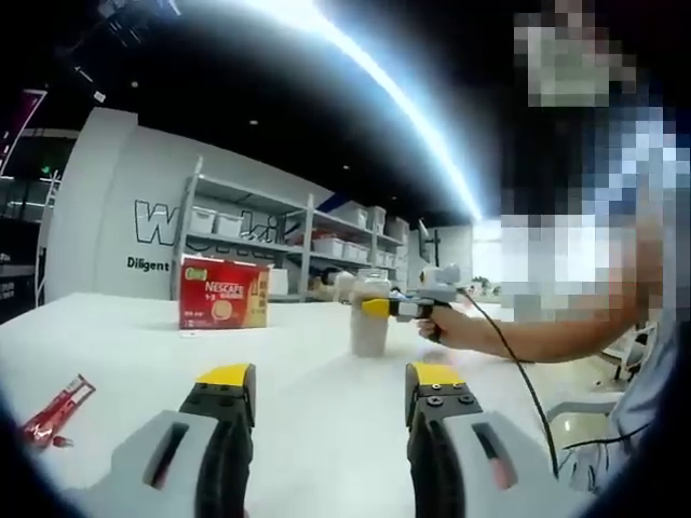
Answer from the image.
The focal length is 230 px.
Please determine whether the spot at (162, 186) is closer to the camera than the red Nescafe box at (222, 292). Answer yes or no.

No.

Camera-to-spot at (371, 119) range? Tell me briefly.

2.24 meters from the camera.

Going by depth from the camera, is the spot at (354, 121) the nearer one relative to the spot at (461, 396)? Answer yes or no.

No.

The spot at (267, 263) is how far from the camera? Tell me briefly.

About 3.08 meters.

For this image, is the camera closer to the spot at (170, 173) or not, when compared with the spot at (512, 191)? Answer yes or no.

Yes.

